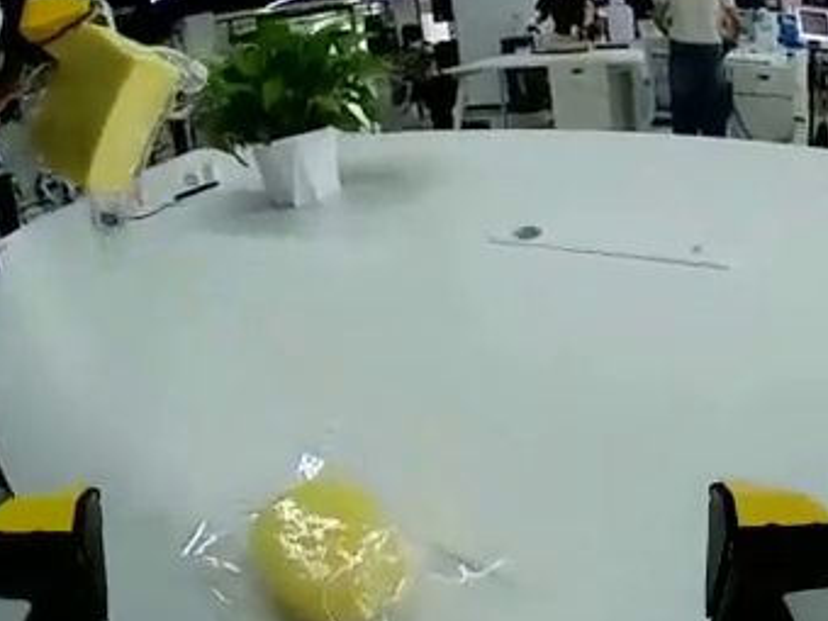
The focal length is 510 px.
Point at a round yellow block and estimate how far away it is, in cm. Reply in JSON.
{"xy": [329, 551], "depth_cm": 22.5}
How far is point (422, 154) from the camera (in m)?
1.094
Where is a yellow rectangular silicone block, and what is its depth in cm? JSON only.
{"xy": [105, 101], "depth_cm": 23.5}
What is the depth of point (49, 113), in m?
0.243
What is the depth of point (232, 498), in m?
0.316
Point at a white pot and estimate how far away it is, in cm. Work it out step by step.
Location: (295, 166)
Edges: (264, 179), (338, 161)
Size in pixels = √((338 - 264)² + (179 - 161)²) = 76 px
Physical size ≈ 13.6 cm
Distance from the camera = focal length · physical size / size in pixels = 510 · 13.6 / 76 = 91.3 cm
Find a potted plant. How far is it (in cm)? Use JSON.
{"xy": [291, 88], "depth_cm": 78.9}
